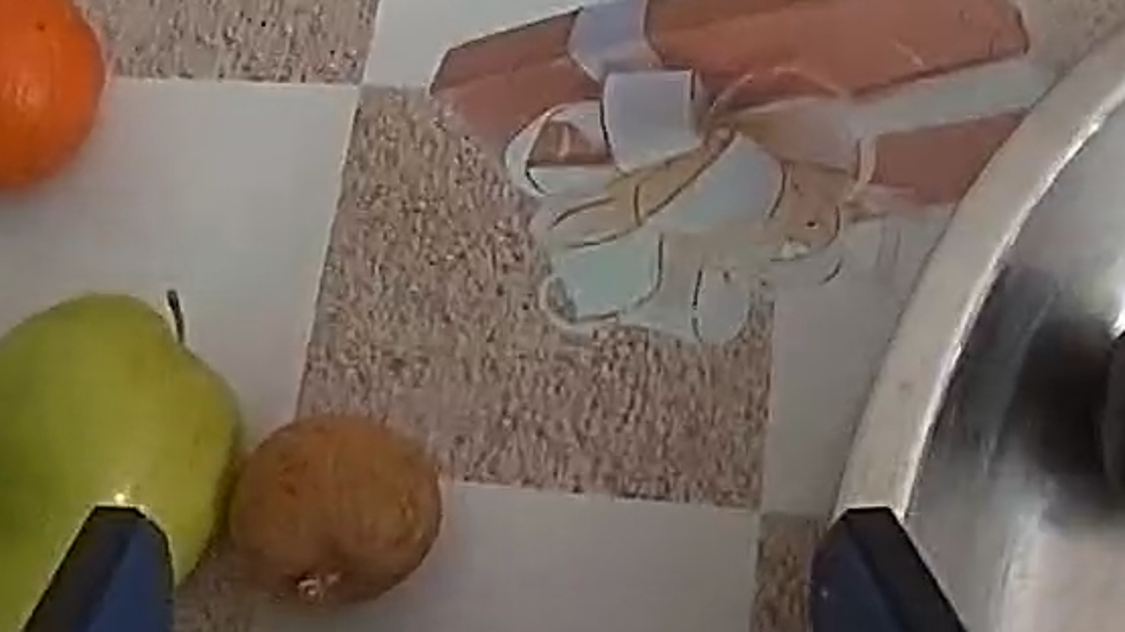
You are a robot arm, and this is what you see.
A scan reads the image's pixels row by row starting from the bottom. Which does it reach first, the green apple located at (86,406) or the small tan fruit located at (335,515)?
the small tan fruit
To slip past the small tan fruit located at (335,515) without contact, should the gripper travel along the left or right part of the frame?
right
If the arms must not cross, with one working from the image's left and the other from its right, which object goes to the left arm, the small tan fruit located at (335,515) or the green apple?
the green apple
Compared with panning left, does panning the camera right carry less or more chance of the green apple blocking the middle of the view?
less
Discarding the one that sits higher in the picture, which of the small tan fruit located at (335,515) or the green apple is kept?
the small tan fruit
